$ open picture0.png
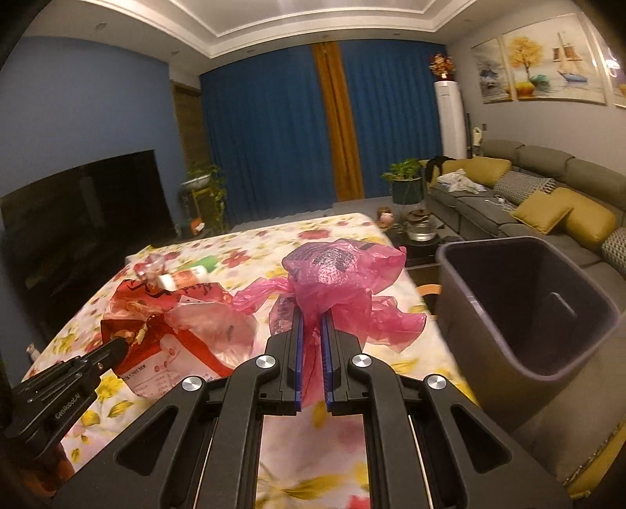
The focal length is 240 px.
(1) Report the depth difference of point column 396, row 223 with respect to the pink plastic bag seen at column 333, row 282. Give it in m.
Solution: ~1.123 m
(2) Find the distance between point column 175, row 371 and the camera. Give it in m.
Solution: ~0.162 m
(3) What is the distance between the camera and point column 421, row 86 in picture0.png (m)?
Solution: ~2.478 m
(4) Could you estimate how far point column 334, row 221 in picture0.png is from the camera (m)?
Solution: ~0.627 m
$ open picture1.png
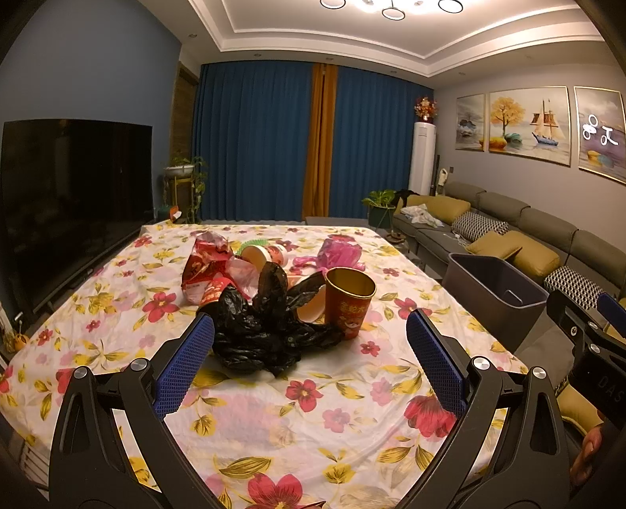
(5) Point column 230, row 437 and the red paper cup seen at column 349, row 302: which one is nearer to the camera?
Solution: Point column 230, row 437
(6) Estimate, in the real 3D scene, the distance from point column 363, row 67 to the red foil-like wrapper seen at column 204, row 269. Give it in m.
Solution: ~3.686 m
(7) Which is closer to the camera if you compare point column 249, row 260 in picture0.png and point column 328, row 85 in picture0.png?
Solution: Point column 249, row 260 in picture0.png
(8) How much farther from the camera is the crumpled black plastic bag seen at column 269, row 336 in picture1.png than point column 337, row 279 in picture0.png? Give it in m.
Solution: 0.140 m
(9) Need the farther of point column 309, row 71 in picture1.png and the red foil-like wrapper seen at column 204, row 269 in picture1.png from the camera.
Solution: Point column 309, row 71 in picture1.png
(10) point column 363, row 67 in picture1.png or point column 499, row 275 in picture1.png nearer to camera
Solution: Point column 499, row 275 in picture1.png
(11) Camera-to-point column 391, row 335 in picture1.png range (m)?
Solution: ~0.331 m
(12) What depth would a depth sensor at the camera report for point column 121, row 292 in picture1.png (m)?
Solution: ~0.352 m
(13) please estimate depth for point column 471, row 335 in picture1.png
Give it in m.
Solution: ~0.314 m
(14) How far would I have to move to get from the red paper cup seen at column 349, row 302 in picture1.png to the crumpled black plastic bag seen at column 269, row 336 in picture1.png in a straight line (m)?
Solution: ~0.104 m
